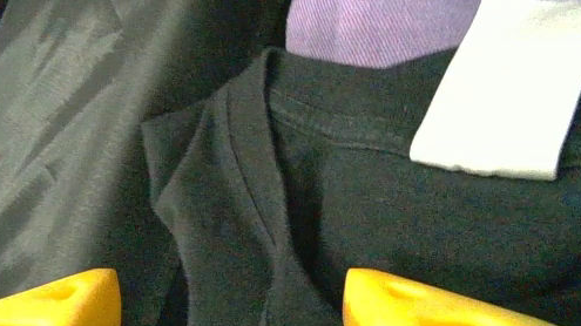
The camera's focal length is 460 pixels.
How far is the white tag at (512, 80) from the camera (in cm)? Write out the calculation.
Physical size ≈ 3.0 cm
Opposite edges: (452, 59), (576, 103)
Size in the image = √((576 - 452)² + (103 - 59)²) = 132 px
Distance from the camera = focal length · physical size / size in the image = 460 · 3.0 / 132 = 10.5 cm
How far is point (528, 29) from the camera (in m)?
0.11
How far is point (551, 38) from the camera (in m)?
0.10
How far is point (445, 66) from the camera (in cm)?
12.1
